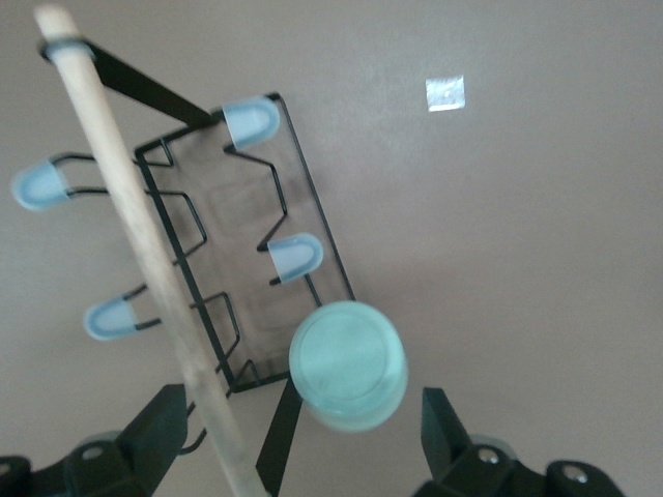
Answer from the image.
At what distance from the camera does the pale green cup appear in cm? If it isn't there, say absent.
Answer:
22.2 centimeters
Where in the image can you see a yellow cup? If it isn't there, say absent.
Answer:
absent
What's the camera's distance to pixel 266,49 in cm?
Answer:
32.5 centimeters
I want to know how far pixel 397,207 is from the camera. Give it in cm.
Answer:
33.6 centimeters
